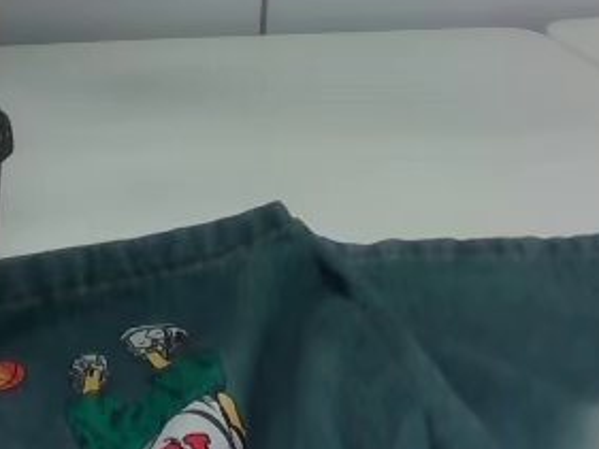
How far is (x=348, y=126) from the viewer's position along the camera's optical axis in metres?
0.676

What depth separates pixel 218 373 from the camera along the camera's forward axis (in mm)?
436

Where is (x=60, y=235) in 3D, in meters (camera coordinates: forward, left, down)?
(0.540, 0.101, 0.005)

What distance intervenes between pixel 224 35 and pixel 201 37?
1.6 centimetres

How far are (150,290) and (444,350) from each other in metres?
0.112

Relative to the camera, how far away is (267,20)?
2.671 ft

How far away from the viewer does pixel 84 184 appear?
58.9cm

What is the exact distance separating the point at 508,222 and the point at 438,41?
10.37 inches

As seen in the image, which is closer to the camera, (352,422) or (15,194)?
(352,422)

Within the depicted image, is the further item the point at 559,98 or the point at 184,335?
the point at 559,98

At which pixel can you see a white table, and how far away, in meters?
[399,111], 0.700 meters

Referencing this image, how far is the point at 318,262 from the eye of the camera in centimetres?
49.9

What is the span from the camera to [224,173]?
0.609m

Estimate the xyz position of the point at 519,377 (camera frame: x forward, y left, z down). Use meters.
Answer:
(0.454, -0.074, 0.052)

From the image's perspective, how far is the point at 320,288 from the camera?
48.4 centimetres

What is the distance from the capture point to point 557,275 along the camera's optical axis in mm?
527

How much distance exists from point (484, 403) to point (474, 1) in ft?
1.521

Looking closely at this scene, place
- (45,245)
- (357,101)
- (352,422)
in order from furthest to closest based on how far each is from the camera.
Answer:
(357,101) > (45,245) > (352,422)
